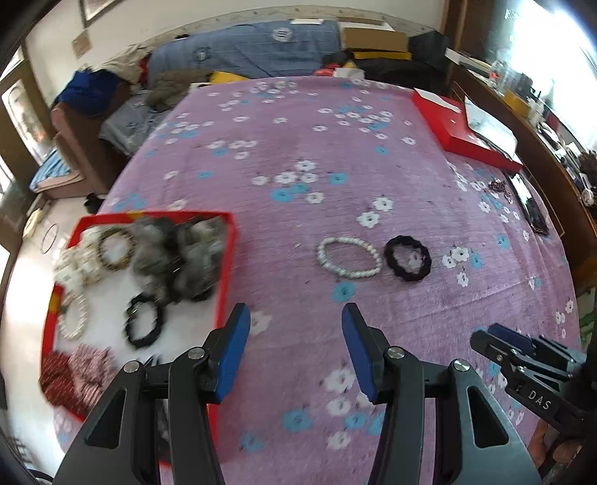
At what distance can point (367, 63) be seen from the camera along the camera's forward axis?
84.3 cm

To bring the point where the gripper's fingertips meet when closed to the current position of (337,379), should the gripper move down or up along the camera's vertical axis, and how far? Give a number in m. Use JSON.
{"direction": "down", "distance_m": 0.082}

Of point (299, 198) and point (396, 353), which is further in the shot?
point (299, 198)

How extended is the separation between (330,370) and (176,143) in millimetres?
435

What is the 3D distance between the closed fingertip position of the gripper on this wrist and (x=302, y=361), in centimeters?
8.8

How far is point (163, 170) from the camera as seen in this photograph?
317mm

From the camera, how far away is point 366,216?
26.5 cm

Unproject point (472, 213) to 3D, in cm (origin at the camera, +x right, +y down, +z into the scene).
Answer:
(26.3, -5.4, 26.8)

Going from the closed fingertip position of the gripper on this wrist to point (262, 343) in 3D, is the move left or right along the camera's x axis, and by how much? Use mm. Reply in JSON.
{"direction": "left", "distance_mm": 32}

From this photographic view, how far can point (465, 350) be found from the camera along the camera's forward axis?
18.1 centimetres

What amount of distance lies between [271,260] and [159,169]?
0.264 meters

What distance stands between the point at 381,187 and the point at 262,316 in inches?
8.73

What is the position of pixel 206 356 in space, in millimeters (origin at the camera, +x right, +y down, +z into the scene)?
(-34, 40, 75)

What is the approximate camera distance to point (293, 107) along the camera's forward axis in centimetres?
39.9

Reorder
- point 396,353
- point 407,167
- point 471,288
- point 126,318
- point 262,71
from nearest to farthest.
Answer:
1. point 396,353
2. point 126,318
3. point 471,288
4. point 407,167
5. point 262,71

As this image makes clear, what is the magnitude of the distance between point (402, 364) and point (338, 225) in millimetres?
203

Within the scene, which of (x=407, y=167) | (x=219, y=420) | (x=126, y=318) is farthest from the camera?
(x=407, y=167)

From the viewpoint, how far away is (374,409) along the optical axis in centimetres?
16.2

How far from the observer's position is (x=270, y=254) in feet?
0.792

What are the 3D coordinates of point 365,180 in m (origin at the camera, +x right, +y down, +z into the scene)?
(0.094, -0.095, 0.294)

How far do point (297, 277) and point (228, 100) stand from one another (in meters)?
0.450

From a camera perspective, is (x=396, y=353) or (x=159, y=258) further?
(x=159, y=258)

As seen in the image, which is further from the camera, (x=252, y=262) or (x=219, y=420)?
(x=252, y=262)

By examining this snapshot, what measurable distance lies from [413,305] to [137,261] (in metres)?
0.275

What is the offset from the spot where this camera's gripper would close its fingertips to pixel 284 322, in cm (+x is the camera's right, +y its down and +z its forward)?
(-1.2, 3.4, 7.6)

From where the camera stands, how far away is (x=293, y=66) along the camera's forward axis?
1109 mm

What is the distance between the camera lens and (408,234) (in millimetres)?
251
